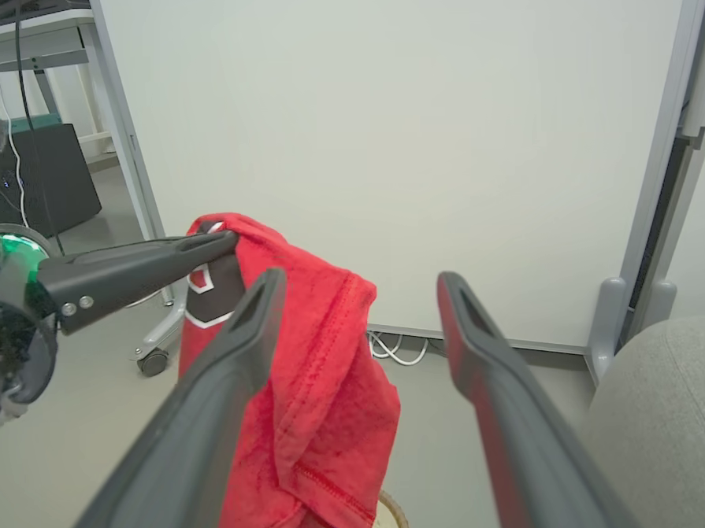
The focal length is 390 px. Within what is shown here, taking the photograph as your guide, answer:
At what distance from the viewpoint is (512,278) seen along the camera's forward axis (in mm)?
716

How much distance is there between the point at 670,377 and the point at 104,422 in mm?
925

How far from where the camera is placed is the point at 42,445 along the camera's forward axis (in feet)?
2.379

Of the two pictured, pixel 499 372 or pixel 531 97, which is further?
pixel 531 97

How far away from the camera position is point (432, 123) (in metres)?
0.628

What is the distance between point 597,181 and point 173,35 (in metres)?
0.775

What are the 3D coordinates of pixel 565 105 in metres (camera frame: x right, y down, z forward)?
(0.322, -0.239, 0.561)

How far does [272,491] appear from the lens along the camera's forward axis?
178 millimetres

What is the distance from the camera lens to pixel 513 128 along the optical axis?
597 mm

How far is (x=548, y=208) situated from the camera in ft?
2.093

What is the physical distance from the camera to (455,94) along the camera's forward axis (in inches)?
23.60

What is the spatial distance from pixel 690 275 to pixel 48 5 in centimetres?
143.3

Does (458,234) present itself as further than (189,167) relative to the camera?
No

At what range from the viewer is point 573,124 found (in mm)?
569

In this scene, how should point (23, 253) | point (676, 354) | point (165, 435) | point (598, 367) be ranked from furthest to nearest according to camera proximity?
point (598, 367), point (676, 354), point (23, 253), point (165, 435)

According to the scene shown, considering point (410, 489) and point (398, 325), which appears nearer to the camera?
point (410, 489)

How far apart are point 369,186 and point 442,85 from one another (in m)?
0.212

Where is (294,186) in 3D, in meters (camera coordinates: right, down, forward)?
(-0.114, -0.153, 0.756)

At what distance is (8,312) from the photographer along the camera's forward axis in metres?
0.121

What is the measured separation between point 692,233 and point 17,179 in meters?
2.141

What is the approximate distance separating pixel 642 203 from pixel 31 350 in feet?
2.459

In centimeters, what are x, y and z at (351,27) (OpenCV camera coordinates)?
(-0.2, -37.4, 59.7)

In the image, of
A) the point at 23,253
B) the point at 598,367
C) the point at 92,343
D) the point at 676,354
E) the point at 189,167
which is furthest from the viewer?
the point at 92,343
